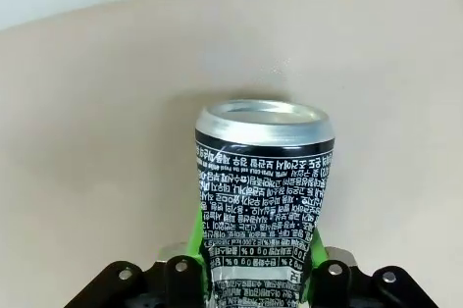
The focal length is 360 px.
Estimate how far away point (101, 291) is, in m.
0.09
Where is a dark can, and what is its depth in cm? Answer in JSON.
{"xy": [263, 150], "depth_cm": 10.5}
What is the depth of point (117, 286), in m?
0.10
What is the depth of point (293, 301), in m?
0.12
